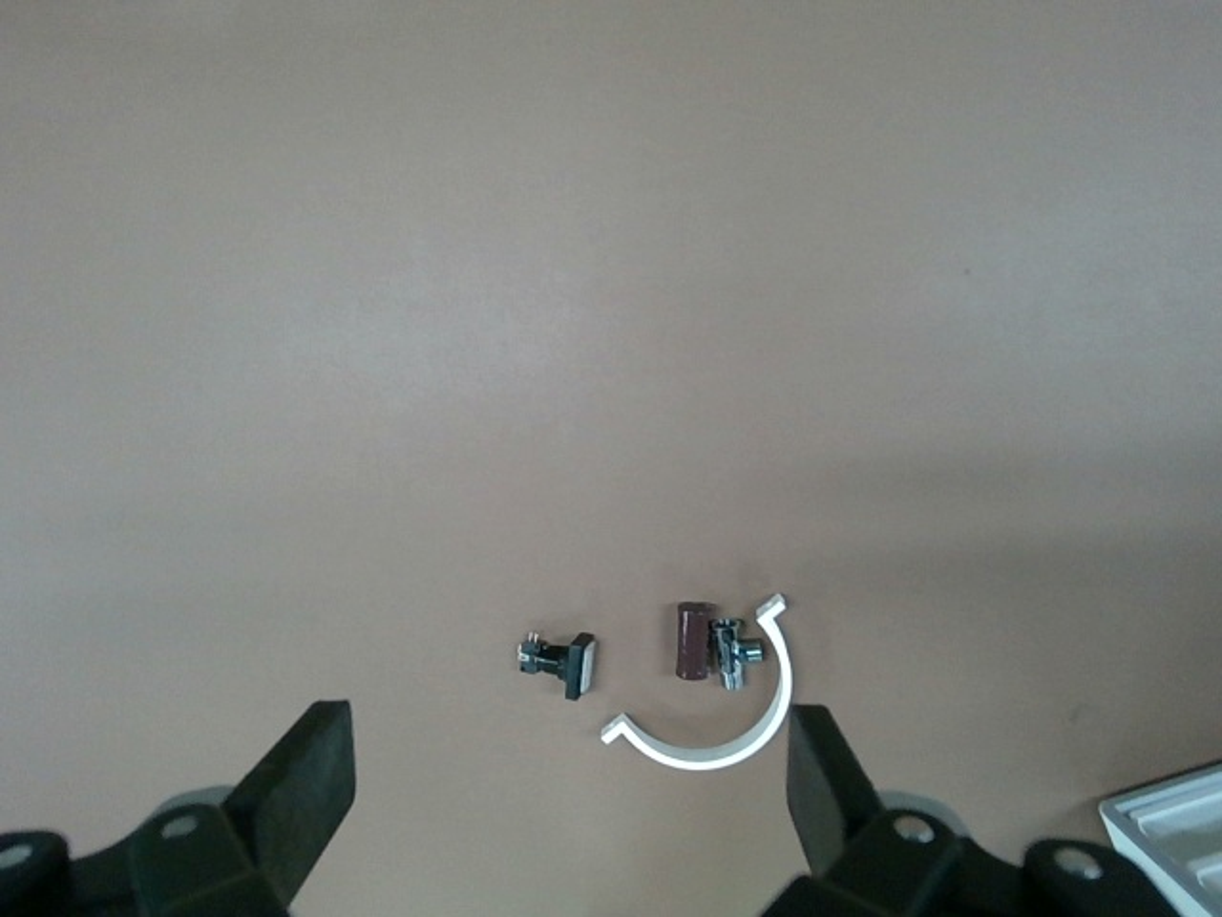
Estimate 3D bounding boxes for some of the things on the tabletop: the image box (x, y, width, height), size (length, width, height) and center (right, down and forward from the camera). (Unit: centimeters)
dark brown cylinder: [676, 602, 42, 78], [5.9, 2.8, 2.4], [7.3, 15.3, 63.1] cm

